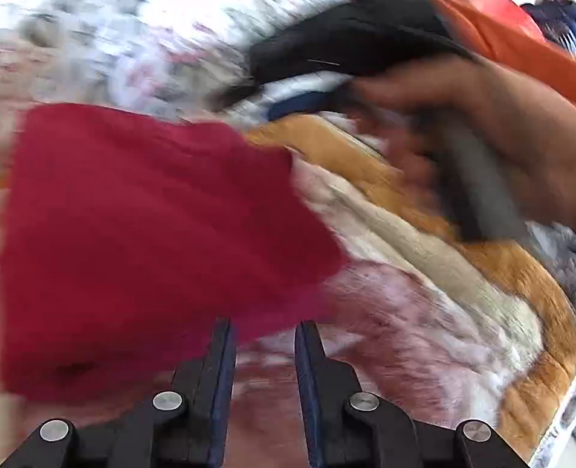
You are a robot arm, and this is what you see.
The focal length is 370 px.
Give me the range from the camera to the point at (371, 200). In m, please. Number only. 0.333
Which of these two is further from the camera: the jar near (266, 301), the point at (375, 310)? not in frame
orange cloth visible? yes
